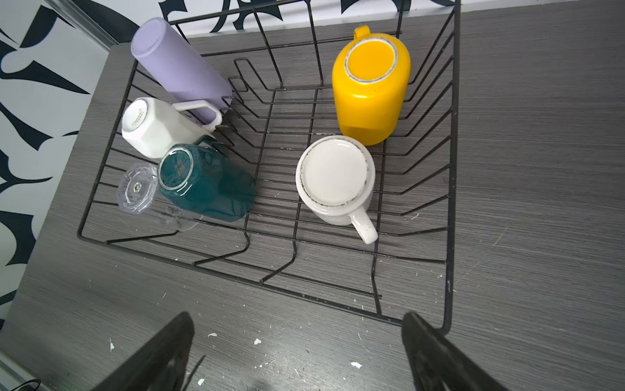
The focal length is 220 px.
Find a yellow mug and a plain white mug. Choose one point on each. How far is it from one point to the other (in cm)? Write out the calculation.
Yellow mug: at (372, 64), depth ≈ 22.1 cm
Plain white mug: at (335, 174), depth ≈ 22.1 cm
Difference in the image plane ≈ 11.0 cm
Depth difference = 22.1 − 22.1 = 0.0 cm
Total distance = √(difference in the image plane² + depth difference²) = √(11.0² + 0.0²) = 11.0 cm
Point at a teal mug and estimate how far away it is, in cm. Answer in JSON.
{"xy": [205, 183], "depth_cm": 23.7}
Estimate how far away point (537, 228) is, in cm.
25.3
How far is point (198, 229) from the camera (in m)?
0.374
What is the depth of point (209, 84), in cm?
33.2
